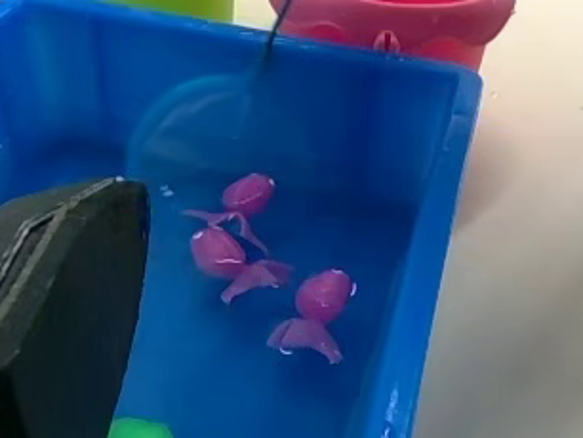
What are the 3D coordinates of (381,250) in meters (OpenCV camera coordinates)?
(0.035, 0.012, 0.289)

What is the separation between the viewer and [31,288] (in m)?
0.065

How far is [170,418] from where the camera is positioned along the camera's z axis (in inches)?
8.77

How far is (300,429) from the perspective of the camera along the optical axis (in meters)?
0.220

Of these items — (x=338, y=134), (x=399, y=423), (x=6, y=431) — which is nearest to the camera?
(x=6, y=431)

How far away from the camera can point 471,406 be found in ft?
0.784

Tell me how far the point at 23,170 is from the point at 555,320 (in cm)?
22.2

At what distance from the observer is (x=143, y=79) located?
30.4cm

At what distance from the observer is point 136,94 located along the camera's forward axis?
0.309m

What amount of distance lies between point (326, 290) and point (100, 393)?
176 mm

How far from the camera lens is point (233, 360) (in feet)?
0.792

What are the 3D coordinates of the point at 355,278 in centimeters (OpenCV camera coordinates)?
(2.4, 2.2, 27.6)

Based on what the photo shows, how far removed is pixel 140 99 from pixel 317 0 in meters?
0.082

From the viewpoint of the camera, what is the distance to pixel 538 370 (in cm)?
25.5

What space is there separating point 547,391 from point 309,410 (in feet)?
0.279

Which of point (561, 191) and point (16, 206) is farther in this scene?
point (561, 191)

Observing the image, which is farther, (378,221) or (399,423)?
(378,221)

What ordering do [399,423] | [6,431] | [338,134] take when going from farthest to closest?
[338,134], [399,423], [6,431]

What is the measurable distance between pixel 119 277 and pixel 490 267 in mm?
237

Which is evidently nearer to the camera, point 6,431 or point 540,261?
point 6,431

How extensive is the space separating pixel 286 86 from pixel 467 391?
130mm

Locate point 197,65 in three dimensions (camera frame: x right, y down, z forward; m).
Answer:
(-0.036, -0.059, 0.293)

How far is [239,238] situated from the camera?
29.1 centimetres
